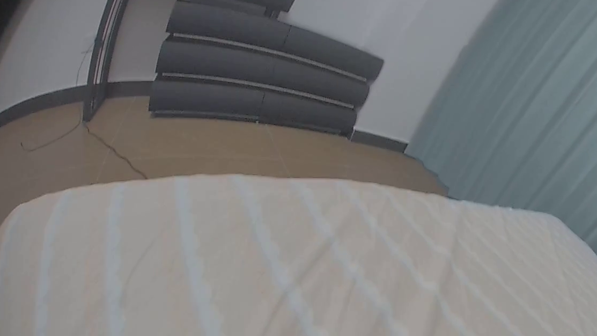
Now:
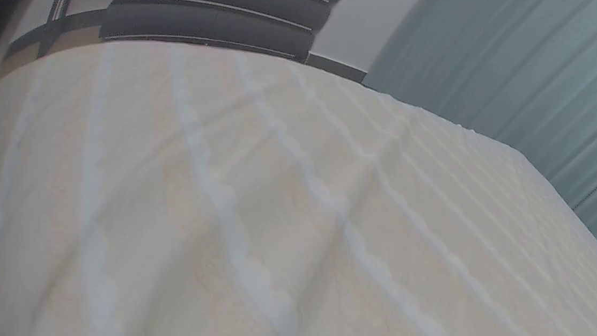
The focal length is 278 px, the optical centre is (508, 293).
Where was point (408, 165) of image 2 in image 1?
[461, 281]
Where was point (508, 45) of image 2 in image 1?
[535, 111]
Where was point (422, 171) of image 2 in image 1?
[472, 284]
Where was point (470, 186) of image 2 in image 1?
[512, 285]
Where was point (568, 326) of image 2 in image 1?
out of view
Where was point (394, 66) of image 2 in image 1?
[432, 136]
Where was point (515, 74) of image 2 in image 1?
[545, 139]
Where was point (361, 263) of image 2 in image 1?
out of view
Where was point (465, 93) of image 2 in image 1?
[501, 160]
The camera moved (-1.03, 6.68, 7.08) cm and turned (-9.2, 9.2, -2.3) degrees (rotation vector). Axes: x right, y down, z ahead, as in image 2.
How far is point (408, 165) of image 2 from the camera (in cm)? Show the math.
Same point in image 1: (461, 281)
Lens distortion: too large to triangulate
Estimated depth ≈ 29.1 cm
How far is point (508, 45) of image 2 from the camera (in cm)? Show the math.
Same point in image 1: (535, 111)
Lens distortion: too large to triangulate
Estimated depth ≈ 116.2 cm
